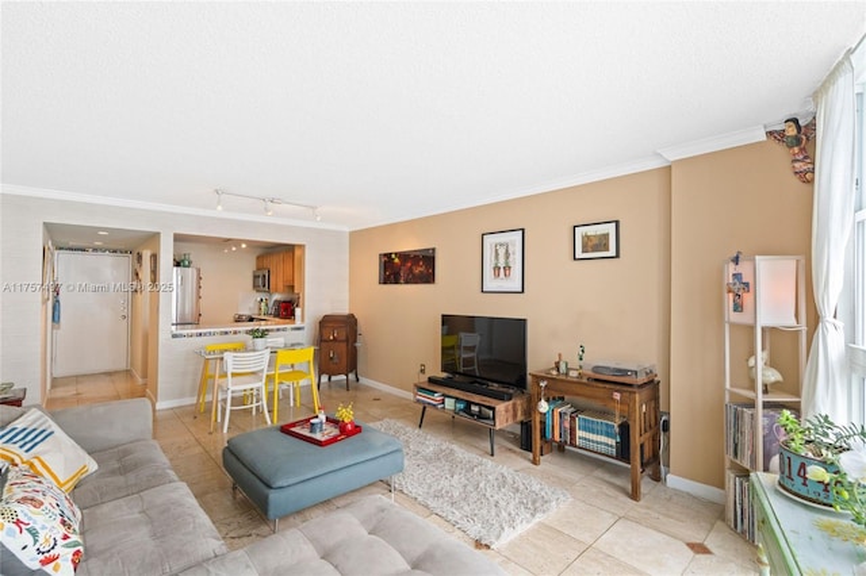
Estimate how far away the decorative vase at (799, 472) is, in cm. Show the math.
Edge pixels: (778, 448), (837, 470)
Physical size ~ 23.2 cm
Apparent size = sqrt((837 - 778)**2 + (470 - 448)**2) = 63 px
Focal length ~ 400 px
Distance from the camera = focal length * physical size / apparent size = 400 * 23.2 / 63 = 147.3 cm
